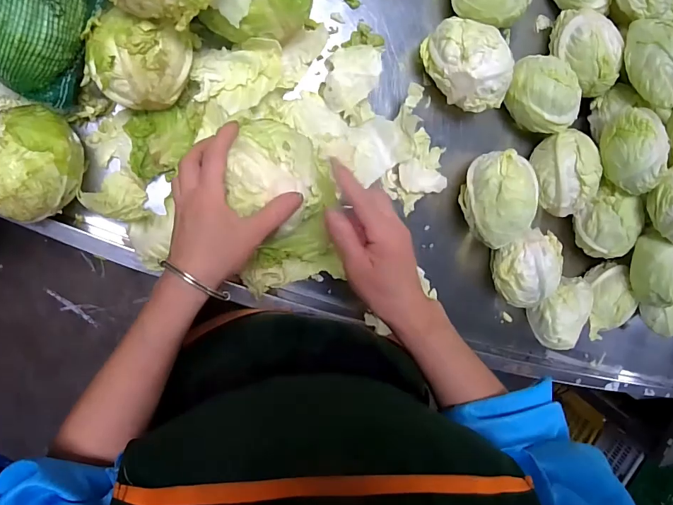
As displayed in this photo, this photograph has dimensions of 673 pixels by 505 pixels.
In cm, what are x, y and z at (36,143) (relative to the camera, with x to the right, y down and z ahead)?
(-26.7, -9.5, 31.5)

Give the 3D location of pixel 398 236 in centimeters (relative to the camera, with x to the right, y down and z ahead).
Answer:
(5.2, -1.2, 36.5)

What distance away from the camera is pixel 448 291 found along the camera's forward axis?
1.841ft

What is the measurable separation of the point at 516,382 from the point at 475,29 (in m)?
0.483

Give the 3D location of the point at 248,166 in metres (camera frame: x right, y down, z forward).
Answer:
(-0.073, -0.071, 0.353)

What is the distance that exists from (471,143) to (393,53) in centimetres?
14.9

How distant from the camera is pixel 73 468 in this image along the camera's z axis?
0.235 metres

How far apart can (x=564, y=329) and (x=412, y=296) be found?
0.994ft

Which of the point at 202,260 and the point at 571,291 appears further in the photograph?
the point at 571,291

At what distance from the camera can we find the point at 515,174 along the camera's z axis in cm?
45.1

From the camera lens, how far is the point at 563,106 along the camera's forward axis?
455 millimetres

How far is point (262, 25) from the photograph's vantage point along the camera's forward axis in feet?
1.197

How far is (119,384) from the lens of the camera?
28.3cm

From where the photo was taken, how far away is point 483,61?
418 millimetres

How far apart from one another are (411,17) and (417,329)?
1.223ft

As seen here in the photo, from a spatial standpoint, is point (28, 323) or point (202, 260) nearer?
point (202, 260)

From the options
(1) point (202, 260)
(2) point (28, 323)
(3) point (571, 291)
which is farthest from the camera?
(2) point (28, 323)

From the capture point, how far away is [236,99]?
41.2 centimetres

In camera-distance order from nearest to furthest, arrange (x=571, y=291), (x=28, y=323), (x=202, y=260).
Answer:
(x=202, y=260), (x=571, y=291), (x=28, y=323)

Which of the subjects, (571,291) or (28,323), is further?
(28,323)

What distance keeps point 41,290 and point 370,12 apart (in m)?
1.305

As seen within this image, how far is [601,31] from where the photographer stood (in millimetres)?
438

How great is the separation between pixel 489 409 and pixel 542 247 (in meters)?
0.227
